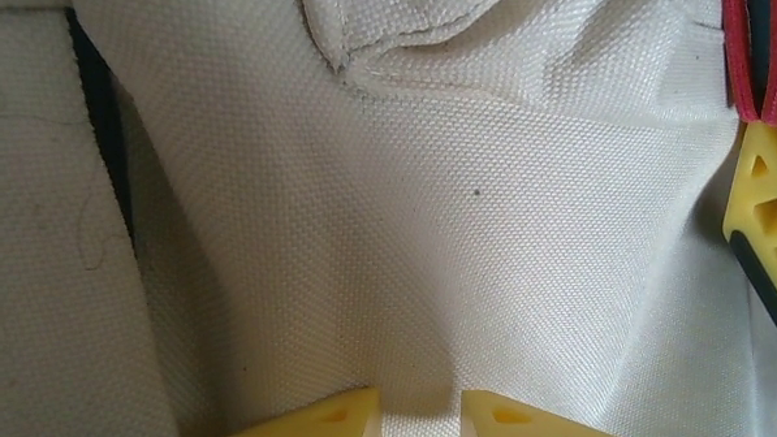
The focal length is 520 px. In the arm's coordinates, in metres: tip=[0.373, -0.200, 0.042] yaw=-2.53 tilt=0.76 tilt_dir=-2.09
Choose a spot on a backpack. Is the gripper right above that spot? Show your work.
Backpack: pixel (430, 237)
Spot straight below the gripper: (419, 412)
Gap right in the image ≈ -0.001 m
Gap up in the image ≈ 0.034 m
Image right, in the arm's axes = (cos(yaw), sin(yaw)) = (cos(-2.53), sin(-2.53)) = (-0.819, -0.574)
Image up, in the arm's axes = (-sin(yaw), cos(yaw)) = (0.574, -0.819)
Move = gap right × image right + gap up × image up = -0.001 × (-0.819, -0.574) + 0.034 × (0.574, -0.819) = (0.020, -0.027) m
Target = tip + move = (0.373, -0.200) + (0.020, -0.027) = (0.393, -0.227) m
Distance to move = √(0.020² + (-0.027)²) = 0.034 m
Lined up (within 0.02 m)? 0.034 ≥ 0.02, so no
